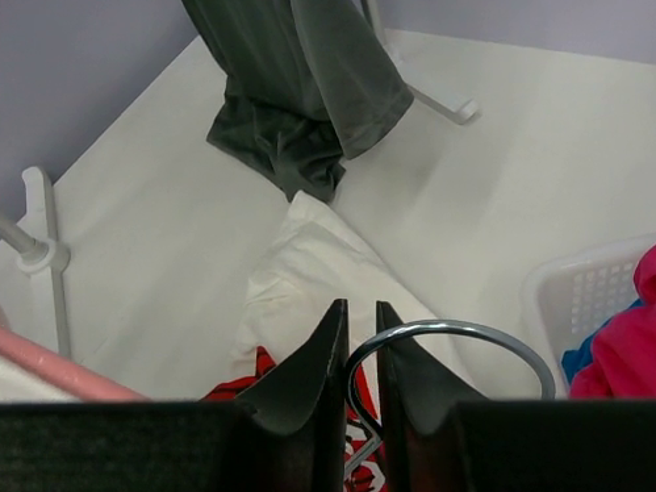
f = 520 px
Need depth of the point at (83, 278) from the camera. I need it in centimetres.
Approximately 69.1 centimetres.
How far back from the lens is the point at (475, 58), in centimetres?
Estimated at 73.0 centimetres.
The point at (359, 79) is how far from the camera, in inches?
Its depth is about 17.0 inches.
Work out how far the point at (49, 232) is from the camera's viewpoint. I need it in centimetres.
I'd say 73.4 centimetres.
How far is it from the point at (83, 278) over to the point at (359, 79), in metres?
Straight line: 0.468 metres.
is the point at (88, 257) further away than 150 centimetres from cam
nope
